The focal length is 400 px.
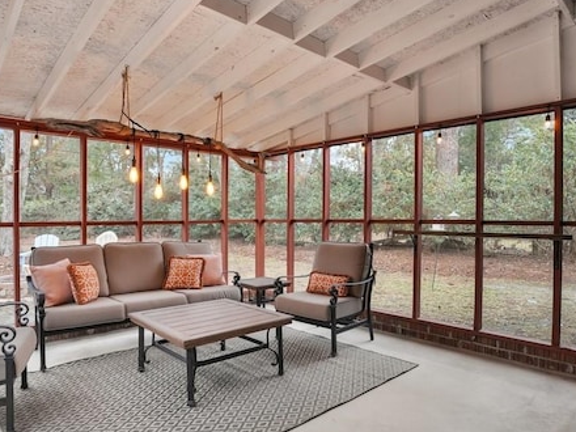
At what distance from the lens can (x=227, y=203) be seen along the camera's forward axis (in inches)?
261

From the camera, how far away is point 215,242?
6.58 metres

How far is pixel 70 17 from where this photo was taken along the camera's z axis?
3270mm

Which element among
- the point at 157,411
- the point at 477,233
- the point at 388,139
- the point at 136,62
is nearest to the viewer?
the point at 157,411

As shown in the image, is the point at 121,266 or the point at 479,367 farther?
the point at 121,266

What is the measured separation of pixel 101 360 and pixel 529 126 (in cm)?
502

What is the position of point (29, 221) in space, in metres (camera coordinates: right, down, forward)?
(-3.17, 0.07, 4.81)

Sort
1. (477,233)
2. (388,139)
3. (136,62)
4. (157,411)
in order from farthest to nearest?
(388,139)
(477,233)
(136,62)
(157,411)

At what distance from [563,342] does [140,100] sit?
207 inches

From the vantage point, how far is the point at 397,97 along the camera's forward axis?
5190 mm

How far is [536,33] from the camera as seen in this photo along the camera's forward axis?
403 centimetres

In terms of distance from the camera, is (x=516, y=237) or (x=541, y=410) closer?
(x=541, y=410)

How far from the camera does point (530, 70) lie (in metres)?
4.13

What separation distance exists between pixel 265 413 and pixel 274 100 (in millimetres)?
3880

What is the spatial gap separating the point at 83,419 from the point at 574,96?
16.5 feet

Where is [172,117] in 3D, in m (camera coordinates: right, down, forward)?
(-1.58, -1.34, 5.39)

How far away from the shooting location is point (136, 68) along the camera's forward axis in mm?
4149

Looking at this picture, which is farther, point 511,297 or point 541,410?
point 511,297

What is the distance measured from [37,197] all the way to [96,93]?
1.58m

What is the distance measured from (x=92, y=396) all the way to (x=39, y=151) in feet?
10.8

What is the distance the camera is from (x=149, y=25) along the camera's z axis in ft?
11.3

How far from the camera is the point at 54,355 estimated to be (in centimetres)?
413

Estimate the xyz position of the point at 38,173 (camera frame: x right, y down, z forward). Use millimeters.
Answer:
(-3147, -535, 4955)
